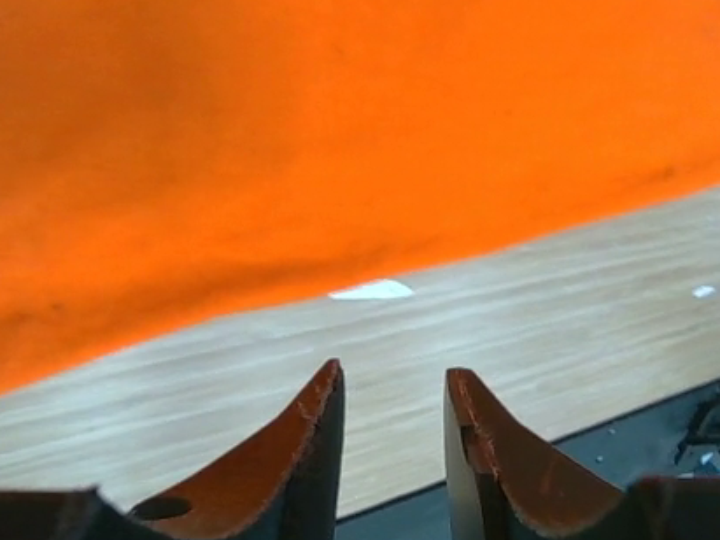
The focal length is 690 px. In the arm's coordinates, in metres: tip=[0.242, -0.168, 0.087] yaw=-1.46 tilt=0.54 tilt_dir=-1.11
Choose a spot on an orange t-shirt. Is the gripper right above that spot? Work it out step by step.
Orange t-shirt: pixel (289, 92)
Spot straight below the gripper: (270, 207)
Gap right in the image ≈ 0.009 m
Gap up in the image ≈ 0.033 m
Image right, in the arm's axes = (cos(yaw), sin(yaw)) = (cos(-1.46), sin(-1.46)) = (0.111, -0.994)
Image up, in the arm's axes = (-sin(yaw), cos(yaw)) = (0.994, 0.111)
Move = gap right * image right + gap up * image up = 0.009 * (0.111, -0.994) + 0.033 * (0.994, 0.111) = (0.034, -0.005) m
Target = tip + move = (0.242, -0.168) + (0.034, -0.005) = (0.276, -0.173) m
Distance to move = sqrt(0.034^2 + (-0.005)^2) = 0.034 m
Lined up (within 0.02 m)? 0.034 >= 0.02, so no
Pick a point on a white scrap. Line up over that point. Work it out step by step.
White scrap: pixel (374, 290)
Spot straight below the gripper: (270, 207)
Gap right in the image ≈ 0.036 m
Gap up in the image ≈ -0.051 m
Image right, in the arm's axes = (cos(yaw), sin(yaw)) = (cos(-1.46), sin(-1.46)) = (0.111, -0.994)
Image up, in the arm's axes = (-sin(yaw), cos(yaw)) = (0.994, 0.111)
Move = gap right * image right + gap up * image up = 0.036 * (0.111, -0.994) + (-0.051) * (0.994, 0.111) = (-0.047, -0.041) m
Target = tip + move = (0.242, -0.168) + (-0.047, -0.041) = (0.195, -0.209) m
Distance to move = sqrt((-0.047)^2 + (-0.041)^2) = 0.062 m
Lined up already (within 0.02 m)? 0.062 >= 0.02, so no
